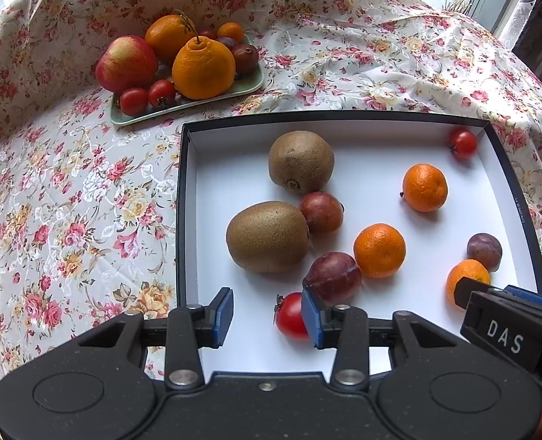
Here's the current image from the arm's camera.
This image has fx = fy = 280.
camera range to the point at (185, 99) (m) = 0.290
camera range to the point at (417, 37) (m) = 0.334
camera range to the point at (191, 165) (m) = 0.237
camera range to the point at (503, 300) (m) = 0.089
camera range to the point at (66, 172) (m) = 0.259
